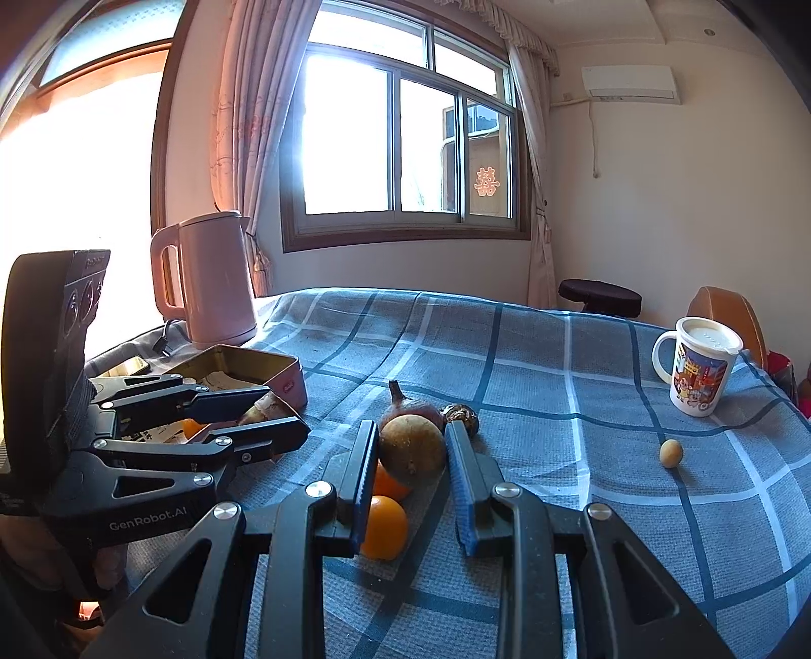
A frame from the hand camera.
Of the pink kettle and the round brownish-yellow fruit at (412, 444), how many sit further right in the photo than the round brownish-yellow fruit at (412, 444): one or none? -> None
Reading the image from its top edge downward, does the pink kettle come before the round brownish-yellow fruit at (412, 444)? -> Yes
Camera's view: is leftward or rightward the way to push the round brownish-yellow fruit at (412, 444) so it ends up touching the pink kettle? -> Leftward
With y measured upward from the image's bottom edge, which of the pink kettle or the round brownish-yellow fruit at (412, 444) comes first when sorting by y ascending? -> The round brownish-yellow fruit
